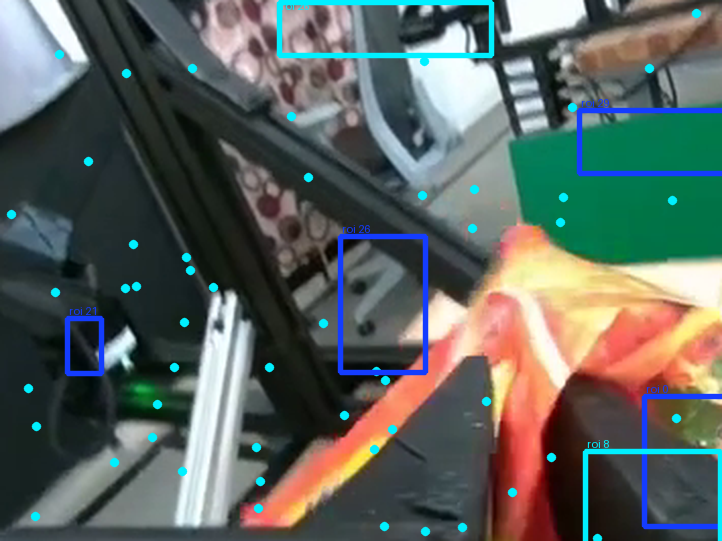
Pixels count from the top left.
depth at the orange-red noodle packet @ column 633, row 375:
0.1m
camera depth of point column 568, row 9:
1.6m
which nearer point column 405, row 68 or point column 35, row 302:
Point column 35, row 302
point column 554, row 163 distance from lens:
1.3m
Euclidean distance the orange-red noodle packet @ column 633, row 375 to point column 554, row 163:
1.3m
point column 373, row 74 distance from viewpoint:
2.1m
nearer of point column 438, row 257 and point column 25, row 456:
Point column 438, row 257
